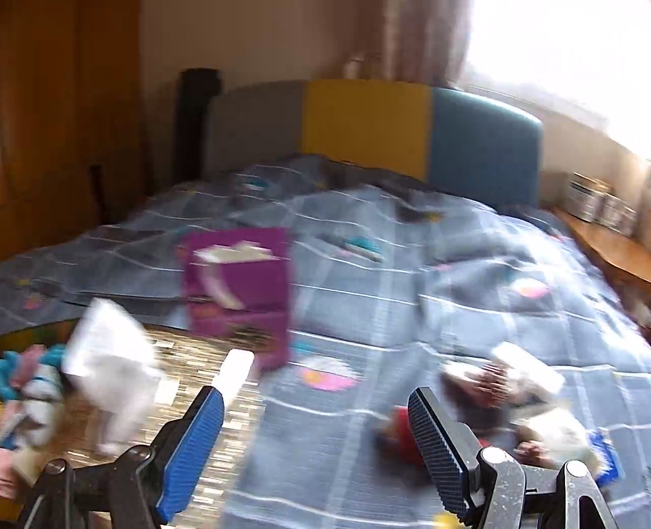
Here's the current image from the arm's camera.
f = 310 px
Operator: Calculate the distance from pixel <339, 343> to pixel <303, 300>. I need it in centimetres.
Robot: approx 8.9 centimetres
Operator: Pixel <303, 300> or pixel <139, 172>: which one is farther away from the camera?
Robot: Farther: pixel <139, 172>
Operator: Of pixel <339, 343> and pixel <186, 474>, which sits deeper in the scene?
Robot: Pixel <339, 343> is farther.
